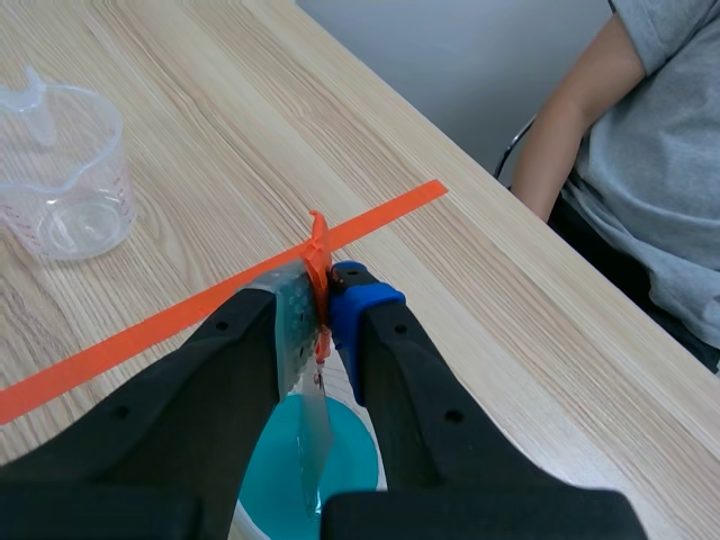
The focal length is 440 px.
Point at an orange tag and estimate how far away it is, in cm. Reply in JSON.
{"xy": [316, 255], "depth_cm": 12.1}
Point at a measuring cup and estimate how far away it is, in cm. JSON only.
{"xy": [65, 196], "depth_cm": 24.2}
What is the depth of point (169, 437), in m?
0.065
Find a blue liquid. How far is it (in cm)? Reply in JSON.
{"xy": [271, 497], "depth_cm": 23.2}
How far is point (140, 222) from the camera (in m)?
0.340
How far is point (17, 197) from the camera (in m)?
0.238
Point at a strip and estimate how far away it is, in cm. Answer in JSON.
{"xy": [79, 368], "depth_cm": 27.0}
